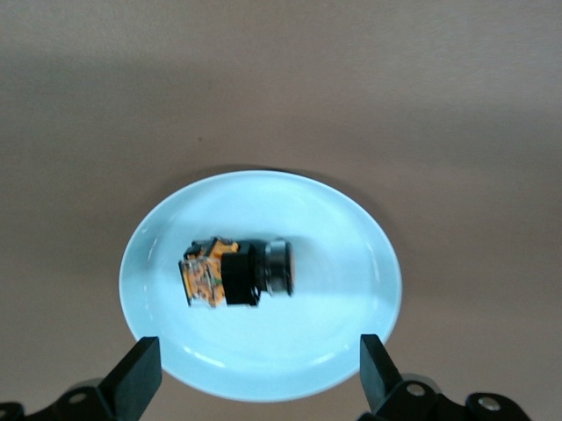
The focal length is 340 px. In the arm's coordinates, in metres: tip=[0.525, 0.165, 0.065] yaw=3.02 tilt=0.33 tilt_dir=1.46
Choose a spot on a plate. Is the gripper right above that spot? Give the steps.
Plate: pixel (351, 263)
Going straight down, the gripper lands at: (265, 285)
Gap right in the image ≈ 0.057 m
Gap up in the image ≈ -0.004 m
Image right, in the arm's axes = (cos(yaw), sin(yaw)) = (cos(3.02), sin(3.02)) = (-0.993, 0.121)
Image up, in the arm's axes = (-sin(yaw), cos(yaw)) = (-0.121, -0.993)
Move = gap right × image right + gap up × image up = 0.057 × (-0.993, 0.121) + (-0.004) × (-0.121, -0.993) = (-0.056, 0.011) m
Target = tip + move = (0.525, 0.165) + (-0.056, 0.011) = (0.469, 0.176) m
Length of the move = √((-0.056)² + 0.011²) = 0.057 m
Lined up (within 0.02 m)? 0.057 ≥ 0.02, so no
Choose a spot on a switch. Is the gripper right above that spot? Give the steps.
Switch: pixel (235, 272)
Going straight down, the gripper lands at: (265, 285)
Gap right in the image ≈ -0.018 m
Gap up in the image ≈ 0.010 m
Image right, in the arm's axes = (cos(yaw), sin(yaw)) = (cos(3.02), sin(3.02)) = (-0.993, 0.121)
Image up, in the arm's axes = (-sin(yaw), cos(yaw)) = (-0.121, -0.993)
Move = gap right × image right + gap up × image up = -0.018 × (-0.993, 0.121) + 0.010 × (-0.121, -0.993) = (0.017, -0.012) m
Target = tip + move = (0.525, 0.165) + (0.017, -0.012) = (0.542, 0.153) m
Length of the move = √(0.017² + (-0.012)²) = 0.021 m
Lined up (within 0.02 m)? 0.021 ≥ 0.02, so no
